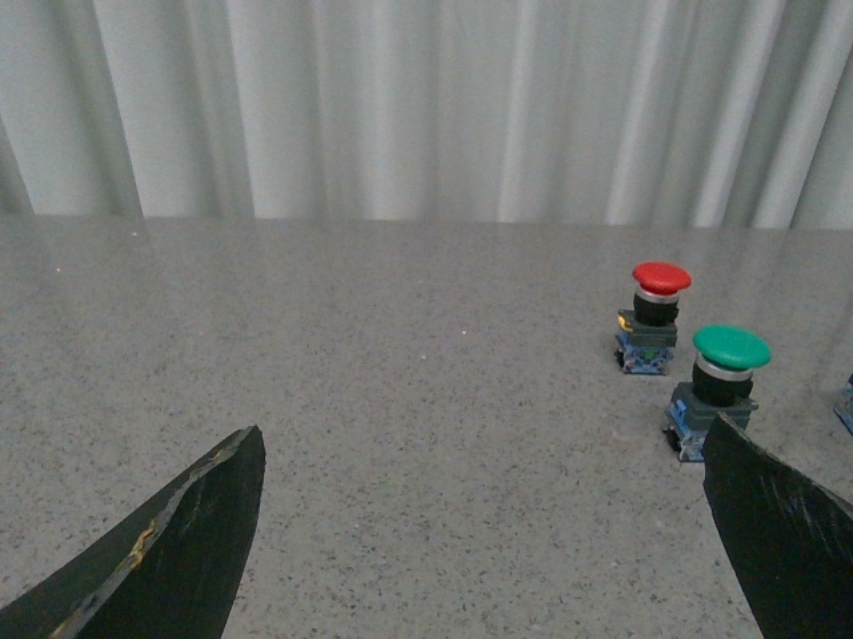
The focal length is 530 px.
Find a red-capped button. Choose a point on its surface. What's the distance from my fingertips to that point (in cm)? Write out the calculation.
Where the fingertips would meet: at (472, 439), depth: about 10.2 cm
Red-capped button: at (661, 278), depth: about 35.6 cm
Forward = object depth - fingertip depth = 35.6 - 10.2 = 25.4 cm
Right of the fingertips: about 14.9 cm
Down from the fingertips: about -5.4 cm
Total distance = sqrt(forward^2 + right^2 + down^2) = sqrt(25.4^2 + 14.9^2 + (-5.4)^2) = 29.9 cm
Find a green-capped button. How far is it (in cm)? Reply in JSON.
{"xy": [729, 346], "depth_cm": 28.6}
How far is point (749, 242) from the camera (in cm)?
64.2
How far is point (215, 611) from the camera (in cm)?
8.2
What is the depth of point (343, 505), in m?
0.281
